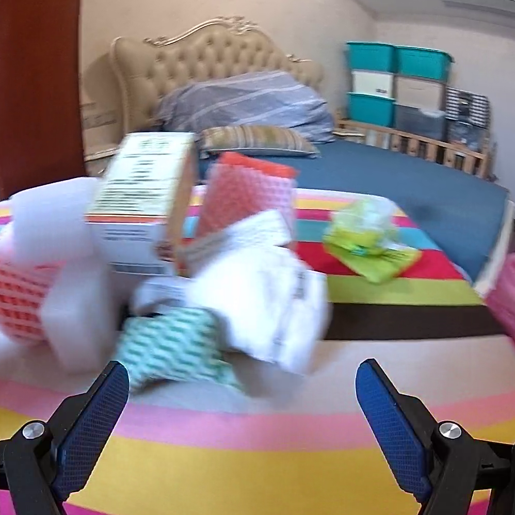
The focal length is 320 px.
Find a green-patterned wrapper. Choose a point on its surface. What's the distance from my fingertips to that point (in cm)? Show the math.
Where the fingertips would meet: pixel (245, 369), depth ~ 12.9 cm
Green-patterned wrapper: pixel (178, 349), depth ~ 16.1 cm
Ahead = object depth - fingertip depth = 16.1 - 12.9 = 3.2 cm
Right of the fingertips ~ -3.4 cm
Down from the fingertips ~ -0.2 cm
Total distance = sqrt(ahead**2 + right**2 + down**2) = sqrt(3.2**2 + (-3.4)**2 + (-0.2)**2) = 4.7 cm
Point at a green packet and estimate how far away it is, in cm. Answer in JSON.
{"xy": [369, 240], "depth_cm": 24.8}
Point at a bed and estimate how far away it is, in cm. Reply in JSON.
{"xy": [395, 173], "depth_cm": 127.9}
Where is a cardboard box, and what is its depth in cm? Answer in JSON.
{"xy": [142, 194], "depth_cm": 16.9}
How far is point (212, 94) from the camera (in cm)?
161.4
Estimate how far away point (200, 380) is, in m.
0.18
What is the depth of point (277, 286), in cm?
17.8
